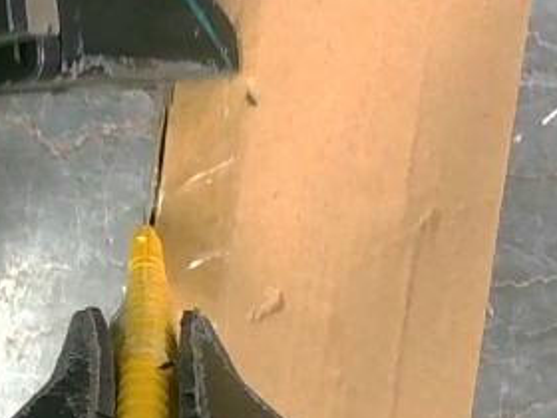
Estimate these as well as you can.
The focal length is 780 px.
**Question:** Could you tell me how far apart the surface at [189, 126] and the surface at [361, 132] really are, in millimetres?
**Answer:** 49 mm

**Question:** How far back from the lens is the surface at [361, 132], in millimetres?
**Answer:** 209 mm

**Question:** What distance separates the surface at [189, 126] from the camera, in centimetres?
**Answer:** 22.3 cm

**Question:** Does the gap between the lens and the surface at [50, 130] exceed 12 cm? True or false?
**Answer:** True

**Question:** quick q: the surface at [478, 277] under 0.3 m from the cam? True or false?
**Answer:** True

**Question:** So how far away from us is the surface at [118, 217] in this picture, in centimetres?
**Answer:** 25.6 cm

